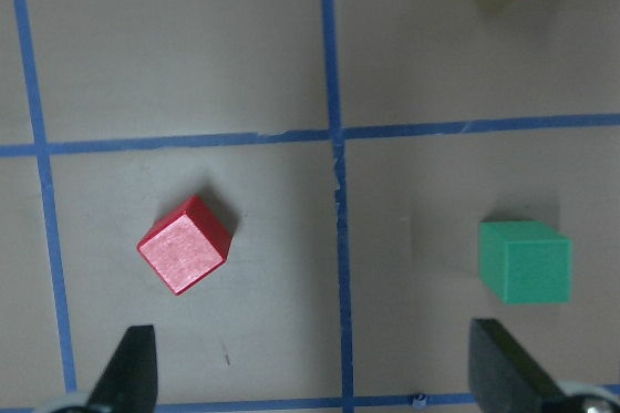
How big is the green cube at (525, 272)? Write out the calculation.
Actual size: about 6.4 cm
Edge pixels: (525, 222), (525, 303)
Size in the image = 303 - 222 = 81 px
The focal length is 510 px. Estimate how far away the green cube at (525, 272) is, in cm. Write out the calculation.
Depth = focal length * actual size / size in the image = 510 * 6.4 / 81 = 40.3 cm
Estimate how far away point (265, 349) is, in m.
0.445
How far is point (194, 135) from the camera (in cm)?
41.6
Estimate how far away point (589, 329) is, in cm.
43.8
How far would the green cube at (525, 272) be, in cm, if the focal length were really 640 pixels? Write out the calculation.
Depth = focal length * actual size / size in the image = 640 * 6.4 / 81 = 50.6 cm
